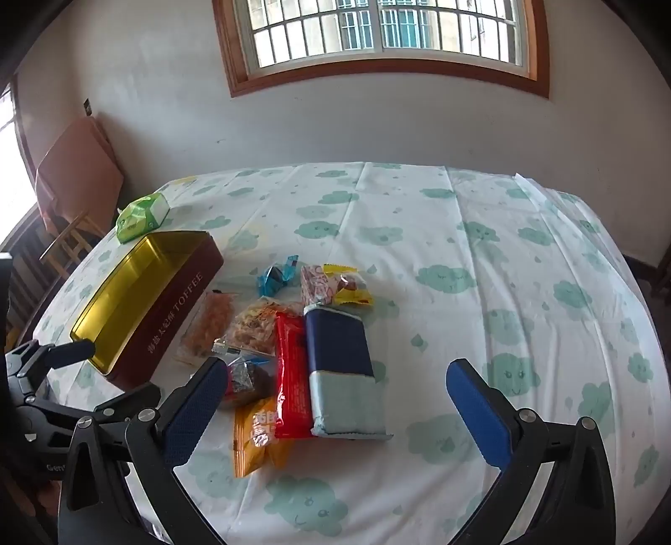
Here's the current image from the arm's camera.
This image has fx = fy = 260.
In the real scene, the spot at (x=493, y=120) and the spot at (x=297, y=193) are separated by 38.9 inches, point to point.
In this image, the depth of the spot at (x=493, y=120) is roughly 31.4 inches.
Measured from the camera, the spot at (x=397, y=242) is 12.9 inches away.
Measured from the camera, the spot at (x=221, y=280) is 12.6 inches away.
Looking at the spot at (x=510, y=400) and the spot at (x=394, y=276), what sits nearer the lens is the spot at (x=510, y=400).
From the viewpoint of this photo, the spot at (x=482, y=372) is 7.6 inches away.
